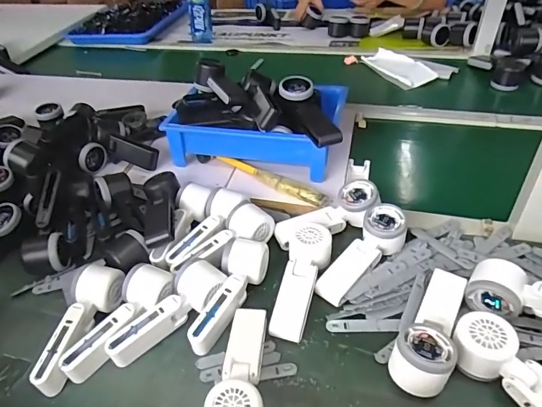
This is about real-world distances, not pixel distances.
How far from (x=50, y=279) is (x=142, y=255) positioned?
6.08 inches

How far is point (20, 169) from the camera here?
0.700 metres

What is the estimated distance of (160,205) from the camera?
0.638m

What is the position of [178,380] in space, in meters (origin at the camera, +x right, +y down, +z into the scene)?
(-0.109, 0.206, 0.482)

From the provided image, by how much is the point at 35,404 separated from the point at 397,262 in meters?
0.486

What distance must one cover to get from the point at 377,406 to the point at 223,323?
197mm

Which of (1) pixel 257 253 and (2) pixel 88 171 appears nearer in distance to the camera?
(1) pixel 257 253

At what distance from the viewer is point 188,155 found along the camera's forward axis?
0.793 metres

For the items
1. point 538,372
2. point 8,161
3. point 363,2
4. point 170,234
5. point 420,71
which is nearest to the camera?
point 538,372

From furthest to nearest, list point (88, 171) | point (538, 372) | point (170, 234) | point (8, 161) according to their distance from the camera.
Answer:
point (88, 171), point (8, 161), point (170, 234), point (538, 372)

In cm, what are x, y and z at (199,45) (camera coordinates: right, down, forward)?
(-24.1, -52.8, 139.0)

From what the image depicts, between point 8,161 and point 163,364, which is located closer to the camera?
point 163,364

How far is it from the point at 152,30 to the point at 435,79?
93.0cm

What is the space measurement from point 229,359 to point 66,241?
0.330 metres

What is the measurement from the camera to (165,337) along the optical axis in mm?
526

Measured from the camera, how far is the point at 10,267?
62.3cm

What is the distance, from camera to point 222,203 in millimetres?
650

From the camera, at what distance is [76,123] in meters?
0.808

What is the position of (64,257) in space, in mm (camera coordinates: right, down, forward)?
(-316, 82, 617)

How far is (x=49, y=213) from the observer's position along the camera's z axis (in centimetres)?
63.5

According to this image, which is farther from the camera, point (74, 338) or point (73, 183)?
point (73, 183)

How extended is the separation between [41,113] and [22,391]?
622mm

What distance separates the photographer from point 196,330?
494mm
